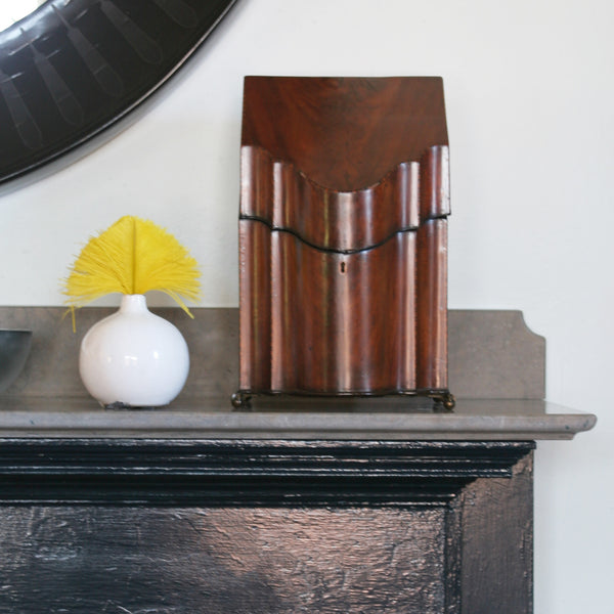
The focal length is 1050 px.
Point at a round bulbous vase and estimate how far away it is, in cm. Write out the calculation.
Location: (133, 357)
Edge pixels: (81, 348), (188, 368)
Size in pixels = sqrt((188 - 81)^2 + (368 - 348)^2) = 109 px
True size ≈ 12.0 cm
Depth = focal length * true size / size in pixels = 1050 * 12.0 / 109 = 115.6 cm
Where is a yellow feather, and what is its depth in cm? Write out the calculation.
Location: (133, 265)
Edge pixels: (72, 267), (195, 262)
Size in pixels = sqrt((195 - 72)^2 + (267 - 262)^2) = 123 px
True size ≈ 14.2 cm
Depth = focal length * true size / size in pixels = 1050 * 14.2 / 123 = 121.2 cm
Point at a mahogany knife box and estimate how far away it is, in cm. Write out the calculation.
Location: (343, 236)
Edge pixels: (343, 80), (343, 393)
Size in pixels = 393 - 80 = 313 px
True size ≈ 36.0 cm
Depth = focal length * true size / size in pixels = 1050 * 36.0 / 313 = 120.8 cm
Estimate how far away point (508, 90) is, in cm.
134.7
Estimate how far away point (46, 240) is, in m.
1.347
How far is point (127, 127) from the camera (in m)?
1.349
